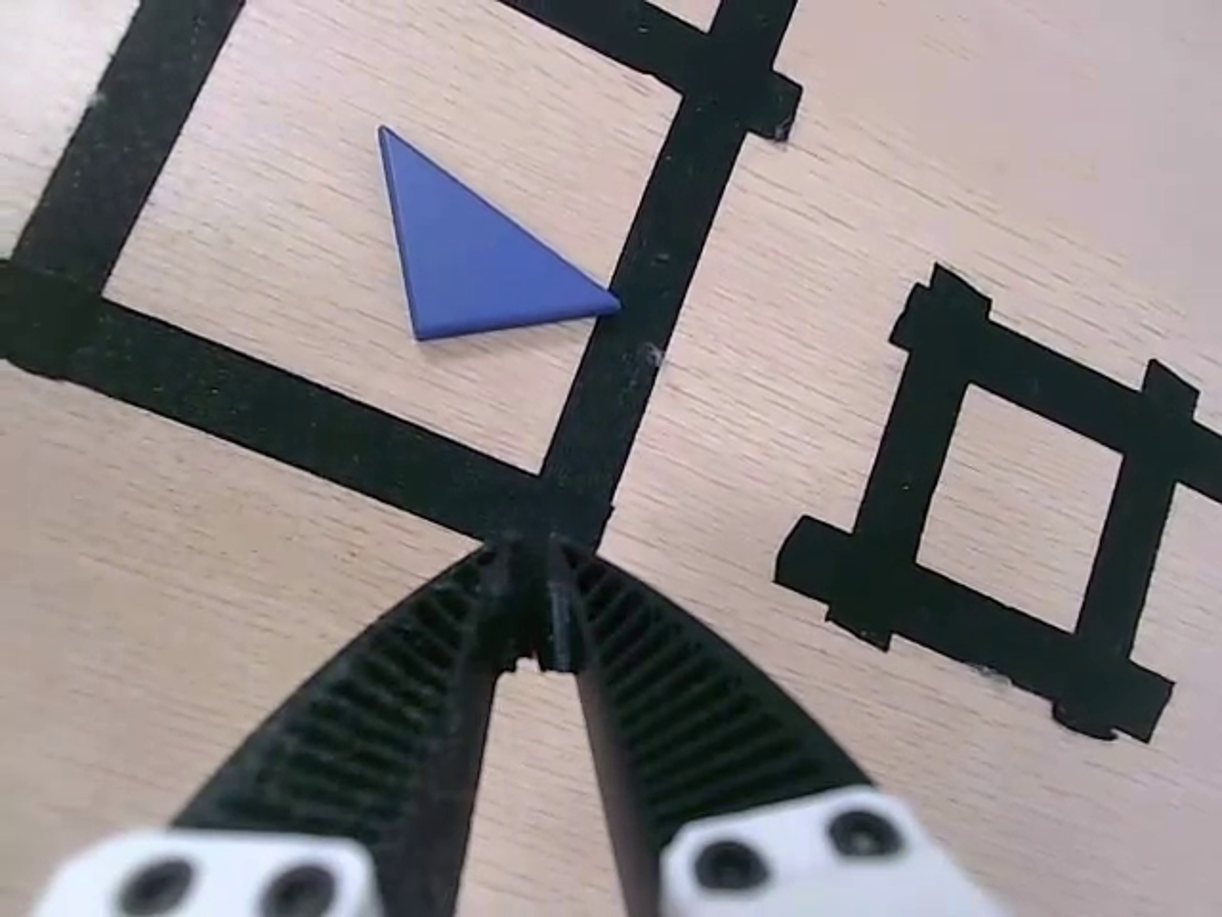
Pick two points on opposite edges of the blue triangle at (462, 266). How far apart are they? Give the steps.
Actual size: about 3.4 cm
Edges: (413, 334), (503, 212)
Size in the image = sqrt((503 - 413)^2 + (334 - 212)^2) = 152 px
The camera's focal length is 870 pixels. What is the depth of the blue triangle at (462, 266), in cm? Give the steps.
Distance from the camera = focal length * actual size / size in the image = 870 * 3.4 / 152 = 19.5 cm
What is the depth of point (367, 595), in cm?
18.9
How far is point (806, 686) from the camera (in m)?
0.209
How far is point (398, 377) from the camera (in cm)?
19.5
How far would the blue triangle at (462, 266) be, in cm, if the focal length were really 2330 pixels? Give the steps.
Distance from the camera = focal length * actual size / size in the image = 2330 * 3.4 / 152 = 52.1 cm
